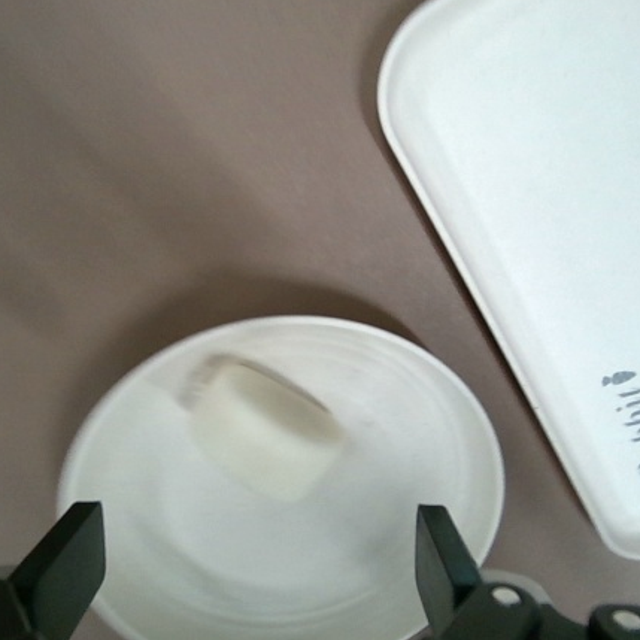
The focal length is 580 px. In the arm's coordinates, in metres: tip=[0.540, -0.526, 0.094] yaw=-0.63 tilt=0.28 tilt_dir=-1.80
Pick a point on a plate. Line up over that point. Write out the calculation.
Plate: at (411, 469)
Spot straight below the gripper: (246, 394)
Offset right in the picture ≈ 0.076 m
Offset up in the picture ≈ -0.048 m
Picture right, in the arm's axes = (cos(yaw), sin(yaw)) = (cos(-0.63), sin(-0.63)) = (0.808, -0.589)
Picture up, in the arm's axes = (-sin(yaw), cos(yaw)) = (0.589, 0.808)
Move = offset right * picture right + offset up * picture up = 0.076 * (0.808, -0.589) + (-0.048) * (0.589, 0.808) = (0.033, -0.084) m
Goal = tip + move = (0.540, -0.526) + (0.033, -0.084) = (0.573, -0.610) m
Length of the move = sqrt(0.033^2 + (-0.084)^2) = 0.090 m
Lined up to begin with (within 0.02 m)? 0.090 >= 0.02, so no
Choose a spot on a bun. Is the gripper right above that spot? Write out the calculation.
Bun: at (261, 430)
Spot straight below the gripper: (246, 394)
Offset right in the picture ≈ 0.005 m
Offset up in the picture ≈ -0.017 m
Picture right, in the arm's axes = (cos(yaw), sin(yaw)) = (cos(-0.63), sin(-0.63)) = (0.808, -0.589)
Picture up, in the arm's axes = (-sin(yaw), cos(yaw)) = (0.589, 0.808)
Move = offset right * picture right + offset up * picture up = 0.005 * (0.808, -0.589) + (-0.017) * (0.589, 0.808) = (-0.006, -0.017) m
Goal = tip + move = (0.540, -0.526) + (-0.006, -0.017) = (0.534, -0.543) m
Length of the move = sqrt((-0.006)^2 + (-0.017)^2) = 0.018 m
Lined up (within 0.02 m)? 0.018 < 0.02, so yes
